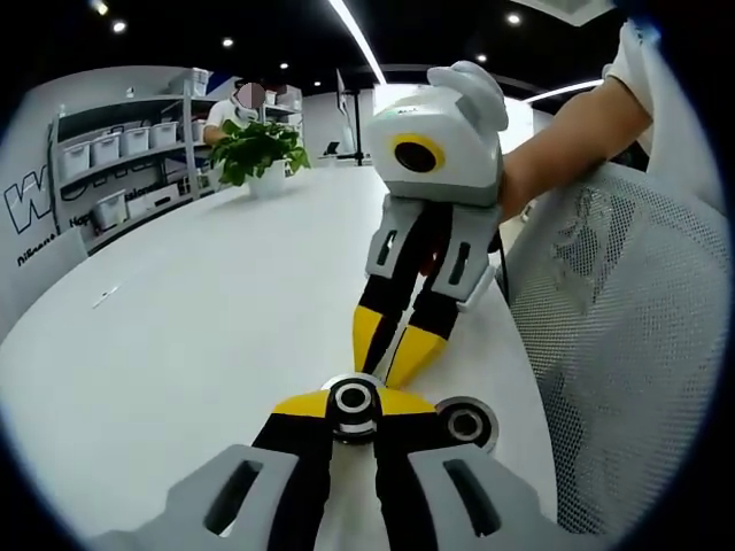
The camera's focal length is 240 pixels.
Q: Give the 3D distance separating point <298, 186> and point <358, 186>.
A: Roughly 28.9 cm
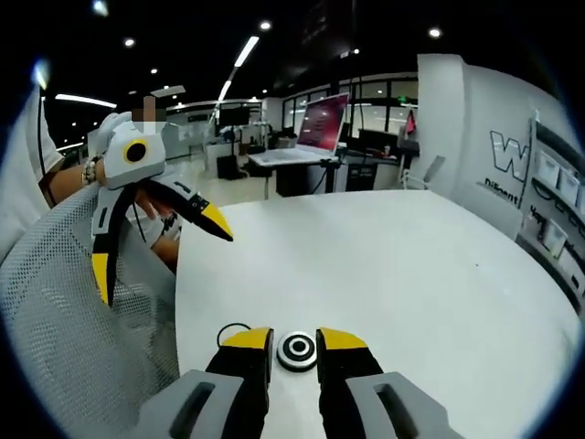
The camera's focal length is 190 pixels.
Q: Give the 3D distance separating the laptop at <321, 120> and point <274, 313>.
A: Roughly 65.0 cm
